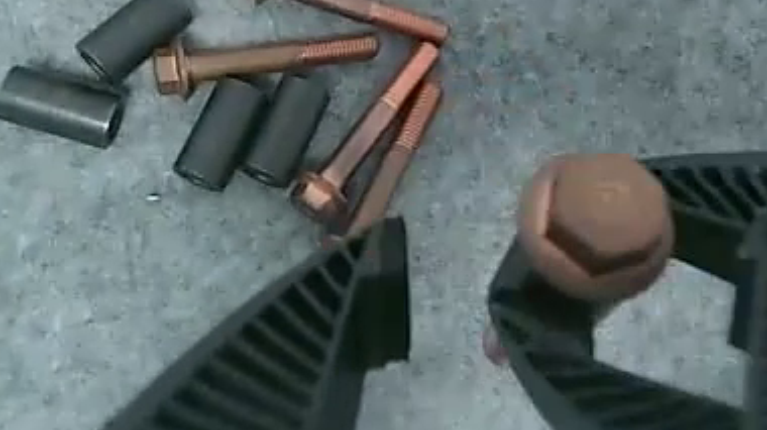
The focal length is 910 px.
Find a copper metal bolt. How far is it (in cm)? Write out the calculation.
Location: (317, 190)
Edge pixels: (308, 215), (398, 71)
Apparent span = sqrt((398 - 308)**2 + (215 - 71)**2) = 170 px
True span ~ 5.7 cm
Distance from the camera = focal length * true span / apparent span = 910 * 5.7 / 170 = 30.5 cm
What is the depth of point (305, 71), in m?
0.310
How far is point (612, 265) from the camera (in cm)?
11.6
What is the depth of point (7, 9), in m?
0.293
